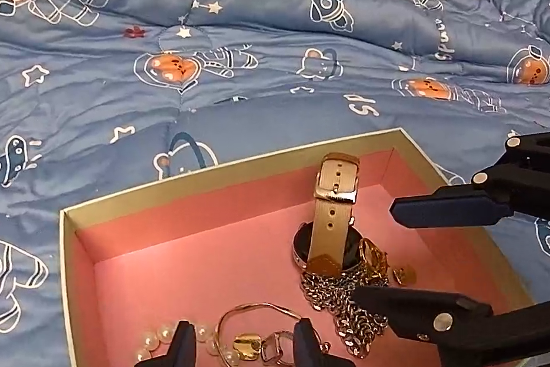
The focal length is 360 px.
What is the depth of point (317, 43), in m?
0.352
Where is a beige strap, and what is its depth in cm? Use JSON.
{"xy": [336, 183], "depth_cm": 15.6}
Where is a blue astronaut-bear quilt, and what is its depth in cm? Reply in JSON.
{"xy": [23, 63], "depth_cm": 26.6}
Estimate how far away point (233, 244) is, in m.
0.205
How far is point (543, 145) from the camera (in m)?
0.113
